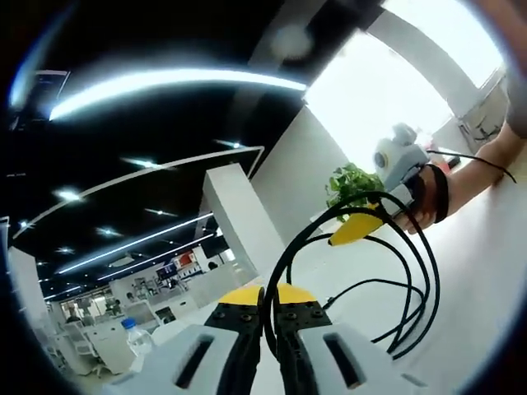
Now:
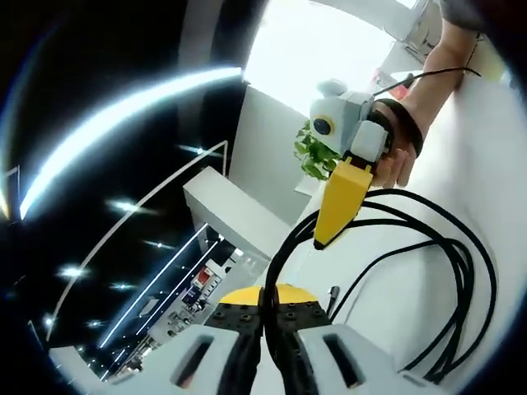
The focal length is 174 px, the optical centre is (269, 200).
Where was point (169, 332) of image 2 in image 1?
[128, 293]
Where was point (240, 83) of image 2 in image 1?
[299, 100]
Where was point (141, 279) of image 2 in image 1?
[128, 234]
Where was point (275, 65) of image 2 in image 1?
[337, 96]
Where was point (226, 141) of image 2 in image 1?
[262, 147]
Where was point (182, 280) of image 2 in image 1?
[164, 253]
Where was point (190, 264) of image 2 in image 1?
[178, 243]
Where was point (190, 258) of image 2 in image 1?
[180, 238]
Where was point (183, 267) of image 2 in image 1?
[171, 241]
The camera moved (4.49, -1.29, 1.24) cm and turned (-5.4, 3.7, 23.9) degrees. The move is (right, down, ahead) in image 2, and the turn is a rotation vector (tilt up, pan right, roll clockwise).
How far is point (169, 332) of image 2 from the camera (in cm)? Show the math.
In image 1: (128, 293)
Lens distortion: too large to triangulate
Depth ≈ 350.3 cm
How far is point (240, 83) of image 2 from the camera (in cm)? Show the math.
In image 1: (299, 100)
Lens distortion: too large to triangulate
Depth ≈ 256.4 cm
